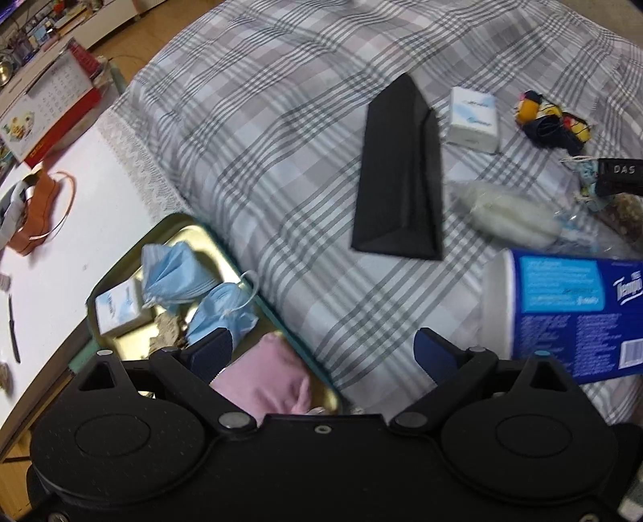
Tell me by how much the tissue pack located at (474, 117) is farther from the camera than pixel (410, 180). Report lengths in inches.
1.7
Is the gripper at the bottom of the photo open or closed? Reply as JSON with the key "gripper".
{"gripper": "open"}
Determine whether pixel (495, 209) is located at a distance greater than 3 inches from the camera. Answer yes or no.
Yes.
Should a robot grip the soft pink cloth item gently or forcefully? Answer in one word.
Gently
How far off is the gold tin tray located at (183, 227) from whoever took this picture (inches)?
13.1
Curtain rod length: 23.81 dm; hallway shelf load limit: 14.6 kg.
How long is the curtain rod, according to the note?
23.81 dm
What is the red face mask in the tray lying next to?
The masks are blue, not red.
What depth would a depth sensor at the camera report for the black triangular box located at (402, 177) (inches)?
7.7
